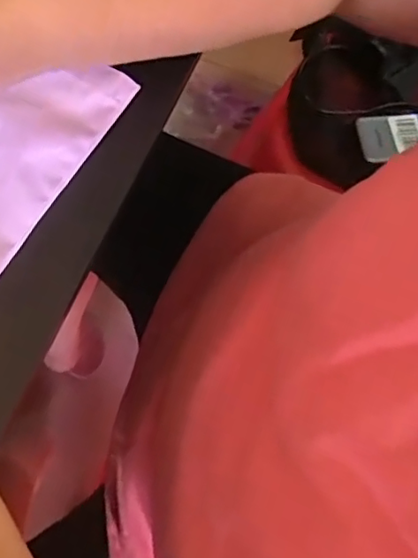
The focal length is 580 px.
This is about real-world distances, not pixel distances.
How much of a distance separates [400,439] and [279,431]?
53 millimetres

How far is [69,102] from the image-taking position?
1.013 feet

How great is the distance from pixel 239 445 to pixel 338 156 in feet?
1.410

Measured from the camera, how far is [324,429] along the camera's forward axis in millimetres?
250

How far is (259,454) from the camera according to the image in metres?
0.273

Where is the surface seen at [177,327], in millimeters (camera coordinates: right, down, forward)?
(-27, 32, 445)

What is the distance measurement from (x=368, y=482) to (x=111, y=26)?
0.691 ft

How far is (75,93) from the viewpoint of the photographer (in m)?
0.310

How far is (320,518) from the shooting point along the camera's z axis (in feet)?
0.785

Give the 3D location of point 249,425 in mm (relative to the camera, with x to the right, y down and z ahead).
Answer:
(15, 62, 285)

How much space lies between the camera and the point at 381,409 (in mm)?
237

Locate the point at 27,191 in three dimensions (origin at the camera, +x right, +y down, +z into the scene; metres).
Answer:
(-0.095, -0.046, 0.290)

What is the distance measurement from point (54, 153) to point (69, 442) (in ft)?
2.382

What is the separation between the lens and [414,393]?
23.1 cm

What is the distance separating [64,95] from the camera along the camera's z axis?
30.8 cm

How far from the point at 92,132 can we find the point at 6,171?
54mm

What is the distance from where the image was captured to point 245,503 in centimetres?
27.4
